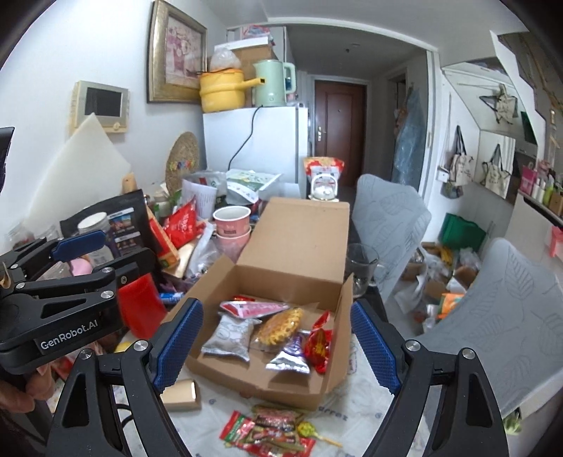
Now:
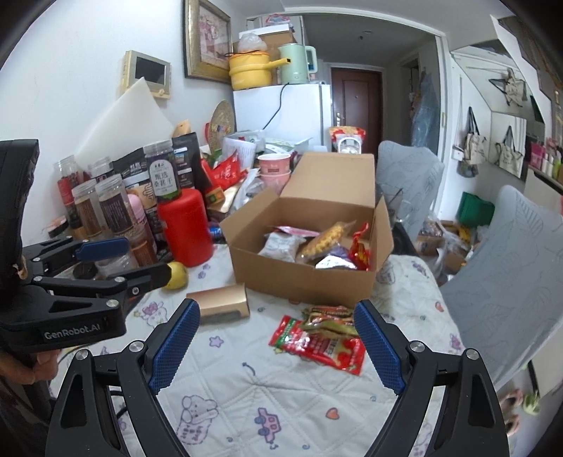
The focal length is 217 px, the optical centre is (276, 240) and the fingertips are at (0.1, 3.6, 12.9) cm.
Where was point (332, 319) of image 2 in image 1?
[274, 435]
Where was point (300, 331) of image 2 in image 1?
[249, 430]
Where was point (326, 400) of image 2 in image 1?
out of view
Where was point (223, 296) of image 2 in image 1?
[172, 393]
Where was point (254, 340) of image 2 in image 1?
[205, 432]
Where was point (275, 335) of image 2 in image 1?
[225, 429]
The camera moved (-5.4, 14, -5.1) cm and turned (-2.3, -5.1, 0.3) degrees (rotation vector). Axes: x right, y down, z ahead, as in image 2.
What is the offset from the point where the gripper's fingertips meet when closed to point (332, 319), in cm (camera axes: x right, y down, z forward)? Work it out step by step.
Match in image 1: (274, 435)
Lens distortion: too large to triangulate
Depth by eye: about 24.9 cm
Right of the camera: about 6.9 cm
Down from the camera: about 9.8 cm
Offset = (right, down, depth) - fingertips = (6.9, 9.8, 24.9) - (0.1, 3.6, 12.9) = (6.8, 6.2, 12.0) cm
Between the fingers? no
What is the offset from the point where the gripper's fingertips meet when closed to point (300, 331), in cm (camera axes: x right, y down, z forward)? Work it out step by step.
Match in image 1: (249, 430)
Lens distortion: too large to triangulate
Depth by eye: about 29.1 cm
Right of the camera: about 3.4 cm
Down from the camera: about 13.1 cm
Offset = (right, down, depth) - fingertips = (3.4, 13.1, 29.1) - (0.1, 3.6, 12.9) = (3.3, 9.5, 16.2) cm
Between the fingers? no
